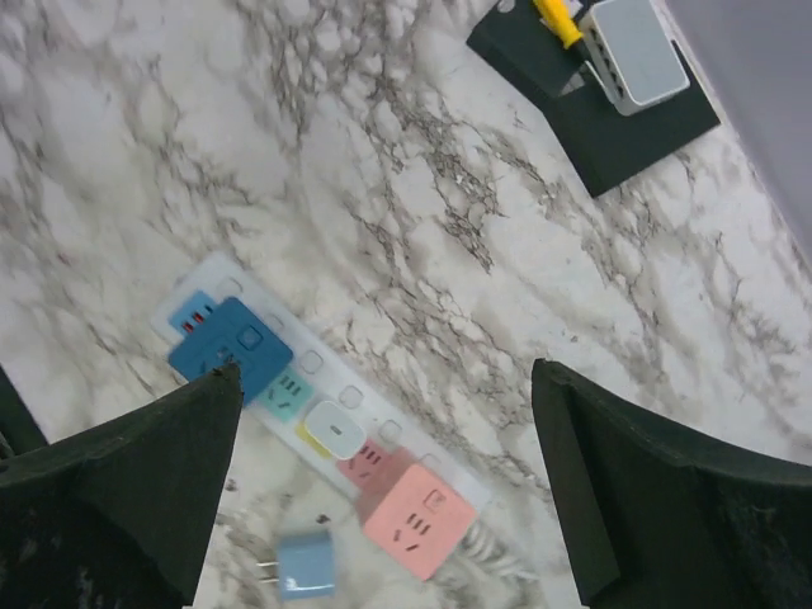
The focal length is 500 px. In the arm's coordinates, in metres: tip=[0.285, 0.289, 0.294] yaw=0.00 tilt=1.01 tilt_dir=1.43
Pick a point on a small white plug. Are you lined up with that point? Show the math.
Small white plug: at (336, 429)
Where the gripper would land if lowered straight down: (337, 372)
Error right in the image: about -0.002 m
Error up in the image: about -0.040 m
Image right, in the arm's axes = (cos(yaw), sin(yaw)) = (cos(0.00), sin(0.00)) = (1.000, 0.000)
Image up, in the arm's axes = (-sin(yaw), cos(yaw)) = (0.000, 1.000)
Move = error right * image right + error up * image up = -0.002 * (1.000, 0.000) + (-0.040) * (0.000, 1.000) = (-0.002, -0.040) m
New position = tip + move = (0.285, 0.289) + (-0.002, -0.040) = (0.283, 0.249) m
Distance to move = sqrt((-0.002)^2 + (-0.040)^2) = 0.040 m
Lined up (within 0.02 m)? 0.040 >= 0.02, so no
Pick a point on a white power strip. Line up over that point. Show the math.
White power strip: at (312, 367)
Where the gripper would land if lowered straight down: (337, 372)
Error right in the image: about -0.019 m
Error up in the image: about 0.004 m
Image right, in the arm's axes = (cos(yaw), sin(yaw)) = (cos(0.00), sin(0.00)) = (1.000, 0.000)
Image up, in the arm's axes = (-sin(yaw), cos(yaw)) = (0.000, 1.000)
Move = error right * image right + error up * image up = -0.019 * (1.000, 0.000) + 0.004 * (0.000, 1.000) = (-0.019, 0.004) m
New position = tip + move = (0.285, 0.289) + (-0.019, 0.004) = (0.266, 0.293) m
Distance to move = sqrt((-0.019)^2 + 0.004^2) = 0.019 m
Lined up before the move (within 0.02 m)? 0.019 < 0.02, so yes
